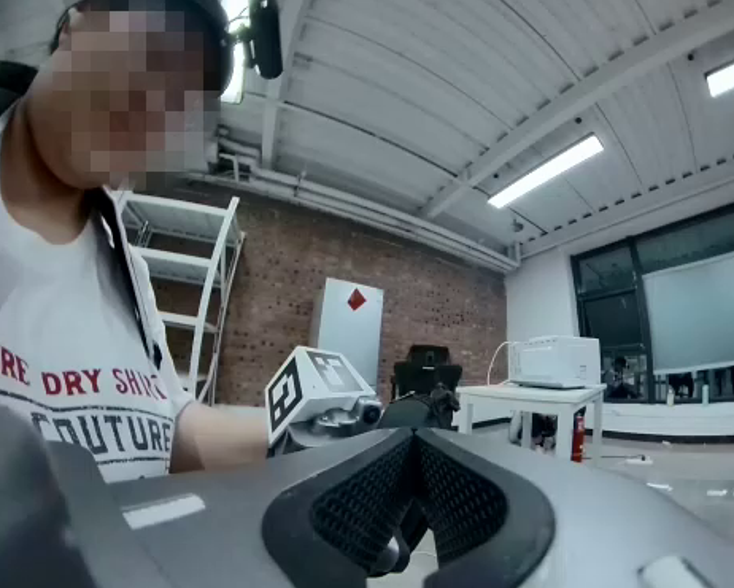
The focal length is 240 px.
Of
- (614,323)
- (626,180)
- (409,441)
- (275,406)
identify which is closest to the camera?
(409,441)

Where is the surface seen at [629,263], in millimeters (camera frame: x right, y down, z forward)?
(3374, -472, 1990)

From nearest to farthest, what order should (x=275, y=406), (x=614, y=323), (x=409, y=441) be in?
(x=409, y=441)
(x=275, y=406)
(x=614, y=323)

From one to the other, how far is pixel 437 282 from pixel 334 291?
1.684 m

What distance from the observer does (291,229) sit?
8.567ft

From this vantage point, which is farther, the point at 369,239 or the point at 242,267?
the point at 369,239

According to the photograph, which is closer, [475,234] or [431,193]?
[431,193]

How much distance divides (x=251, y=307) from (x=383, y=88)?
2.248 meters

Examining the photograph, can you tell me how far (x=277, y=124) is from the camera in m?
2.005

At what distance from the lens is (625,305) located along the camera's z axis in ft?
6.484

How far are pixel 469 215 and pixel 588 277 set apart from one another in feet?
6.471

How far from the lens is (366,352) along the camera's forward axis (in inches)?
74.41

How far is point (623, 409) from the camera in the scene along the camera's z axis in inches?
64.64

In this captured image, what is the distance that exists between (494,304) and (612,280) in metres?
1.776

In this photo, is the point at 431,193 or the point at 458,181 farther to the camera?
the point at 431,193

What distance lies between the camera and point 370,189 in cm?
280.6

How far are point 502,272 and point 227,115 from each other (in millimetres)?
4255

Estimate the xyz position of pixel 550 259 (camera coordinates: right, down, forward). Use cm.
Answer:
(273.1, -55.8, 294.8)

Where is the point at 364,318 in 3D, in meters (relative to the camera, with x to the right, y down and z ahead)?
(-0.022, 0.200, 1.957)

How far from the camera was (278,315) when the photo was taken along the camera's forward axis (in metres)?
2.351

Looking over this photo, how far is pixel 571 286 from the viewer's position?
8.665 feet

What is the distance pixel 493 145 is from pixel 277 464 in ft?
8.736

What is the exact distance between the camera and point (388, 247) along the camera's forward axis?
2.981m
